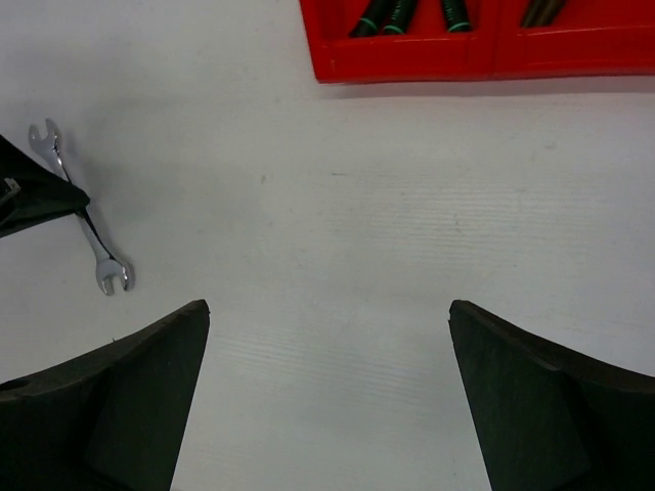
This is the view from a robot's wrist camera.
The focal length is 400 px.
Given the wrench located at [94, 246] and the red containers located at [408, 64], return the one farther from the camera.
The wrench is deeper.
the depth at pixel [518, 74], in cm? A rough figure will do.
26 cm, roughly.
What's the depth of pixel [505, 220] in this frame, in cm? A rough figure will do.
It's 28 cm away.
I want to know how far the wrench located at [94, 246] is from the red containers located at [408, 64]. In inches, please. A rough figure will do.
Somewhere around 12 in.
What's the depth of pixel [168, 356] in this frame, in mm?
Its depth is about 113 mm.
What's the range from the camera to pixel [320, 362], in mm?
I'd estimate 306 mm.
